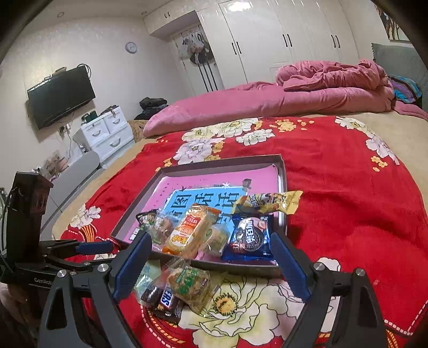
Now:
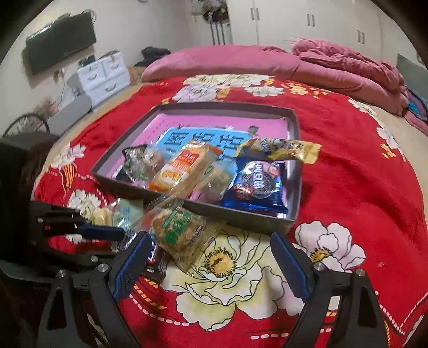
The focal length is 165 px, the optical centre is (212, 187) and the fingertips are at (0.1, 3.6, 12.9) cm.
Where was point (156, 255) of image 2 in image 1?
[172, 303]
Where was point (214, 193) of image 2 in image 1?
[214, 253]
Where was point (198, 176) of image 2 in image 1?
[201, 237]
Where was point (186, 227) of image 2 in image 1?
[194, 281]
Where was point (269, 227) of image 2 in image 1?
[261, 273]
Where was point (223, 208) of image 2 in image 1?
[222, 263]
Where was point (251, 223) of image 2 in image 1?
[248, 271]
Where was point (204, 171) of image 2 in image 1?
[205, 232]
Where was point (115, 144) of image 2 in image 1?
[129, 210]
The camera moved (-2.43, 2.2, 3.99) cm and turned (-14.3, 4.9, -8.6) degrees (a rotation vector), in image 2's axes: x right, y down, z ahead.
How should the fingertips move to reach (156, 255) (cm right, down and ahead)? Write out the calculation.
Match in image 1: (172, 303)
Lens distortion: too large to triangulate
Estimated depth ~ 14.5 cm
Right of the camera ~ -5.5 cm
Down from the camera ~ 6.7 cm
From the fingertips = (right, down, depth) - fingertips = (-5.5, 6.7, 14.5) - (0.1, 3.6, 12.9) = (-5.6, 3.1, 1.6) cm
Between the fingers? no
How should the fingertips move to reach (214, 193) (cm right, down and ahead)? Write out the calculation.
Match in image 1: (214, 253)
Lens distortion: small
With the camera's turn undone = (214, 253) rotated by (14.3, -4.9, 8.6) degrees = (194, 208)
Shift in x = 194 - 214 = -20 px
Pixels from centre = 194 - 212 = -18 px
Depth = (focal length * move right - pixels from centre * move ahead) / shift = (165 * (-2.43) - (-18) * 3.99) / (-20) = (-400.95 - (-71.82)) / (-20) = -329.13 / (-20) = 16.5 cm
Right of the camera = (x - centre x) * depth / focal length = (214 - 212) * 16.5 / 165 = 0.2 cm
Down from the camera = (y - centre y) * depth / focal length = (193 - 187) * 16.5 / 165 = 0.6 cm
From the fingertips = (right, down, depth) - fingertips = (0.2, 0.6, 16.5) - (0.1, 3.6, 12.9) = (0.1, -3.0, 3.6) cm
Between the fingers? no
